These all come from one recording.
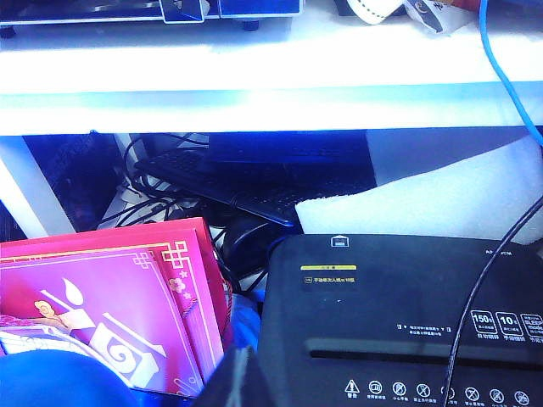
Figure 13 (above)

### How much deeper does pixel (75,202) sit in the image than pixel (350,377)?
0.366m.

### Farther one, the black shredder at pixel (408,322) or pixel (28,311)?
Pixel (28,311).

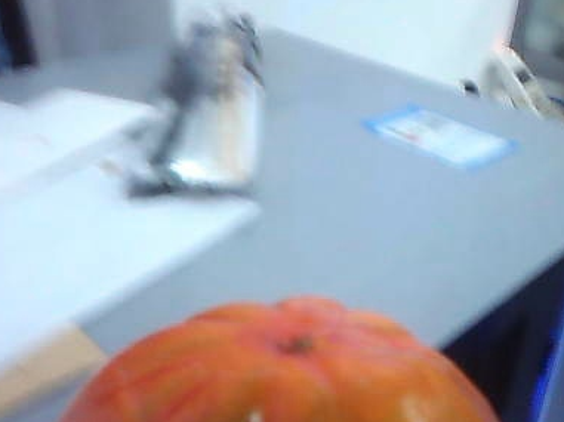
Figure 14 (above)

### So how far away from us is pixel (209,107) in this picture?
0.311m.

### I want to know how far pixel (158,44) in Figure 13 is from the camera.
0.409m.

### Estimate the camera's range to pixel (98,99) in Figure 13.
0.432m.

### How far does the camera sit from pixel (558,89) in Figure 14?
1.066m.

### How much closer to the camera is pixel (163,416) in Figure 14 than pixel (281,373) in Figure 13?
0.310m.

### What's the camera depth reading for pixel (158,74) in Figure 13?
0.389m.

